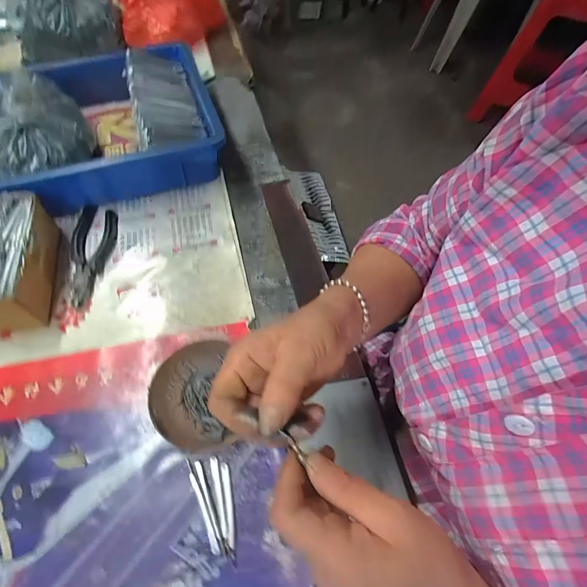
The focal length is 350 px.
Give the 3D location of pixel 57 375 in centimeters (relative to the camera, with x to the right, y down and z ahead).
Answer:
(-27.0, 9.4, 36.1)

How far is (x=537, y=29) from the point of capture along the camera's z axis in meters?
1.529

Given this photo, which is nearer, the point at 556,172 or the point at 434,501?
the point at 556,172

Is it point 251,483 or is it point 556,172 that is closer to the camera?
point 556,172

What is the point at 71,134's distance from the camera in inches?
19.41

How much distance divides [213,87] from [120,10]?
0.230 m

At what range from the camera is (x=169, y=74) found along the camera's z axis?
55.3 cm

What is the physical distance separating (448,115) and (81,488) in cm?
196.4

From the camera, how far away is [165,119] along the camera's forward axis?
1.645 feet

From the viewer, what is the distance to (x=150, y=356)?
15.15 inches

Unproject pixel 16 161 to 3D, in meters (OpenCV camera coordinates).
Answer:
(-0.363, -0.171, 0.427)

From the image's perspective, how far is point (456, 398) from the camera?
0.270 metres

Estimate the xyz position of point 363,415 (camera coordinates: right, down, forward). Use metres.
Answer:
(0.072, 0.132, 0.376)

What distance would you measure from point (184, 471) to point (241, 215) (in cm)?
34.1

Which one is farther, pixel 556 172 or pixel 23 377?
pixel 23 377

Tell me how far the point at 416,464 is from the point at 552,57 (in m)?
1.804

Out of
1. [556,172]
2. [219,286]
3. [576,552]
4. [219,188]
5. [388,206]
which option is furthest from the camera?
[388,206]

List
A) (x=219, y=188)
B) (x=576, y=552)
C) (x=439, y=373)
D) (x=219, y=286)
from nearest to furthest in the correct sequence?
(x=576, y=552) → (x=439, y=373) → (x=219, y=286) → (x=219, y=188)

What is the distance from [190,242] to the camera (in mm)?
476

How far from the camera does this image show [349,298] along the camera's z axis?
302 millimetres

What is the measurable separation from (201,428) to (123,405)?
3.64 inches

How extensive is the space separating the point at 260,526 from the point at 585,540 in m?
0.234

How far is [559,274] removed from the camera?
0.762 feet
